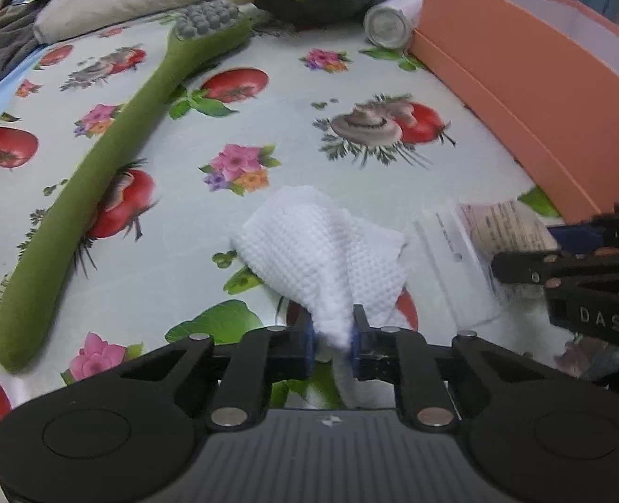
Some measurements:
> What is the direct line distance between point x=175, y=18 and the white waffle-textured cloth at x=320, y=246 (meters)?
It comes to 0.492 meters.
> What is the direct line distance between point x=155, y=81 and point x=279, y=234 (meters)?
It comes to 0.230 meters.
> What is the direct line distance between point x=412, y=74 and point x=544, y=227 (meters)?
It comes to 0.247 meters.
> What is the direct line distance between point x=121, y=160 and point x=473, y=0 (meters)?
It comes to 0.338 meters.
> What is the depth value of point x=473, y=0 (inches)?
Around 9.2 inches.
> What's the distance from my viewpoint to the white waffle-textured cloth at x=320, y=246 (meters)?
It's roughly 0.156 meters from the lens.
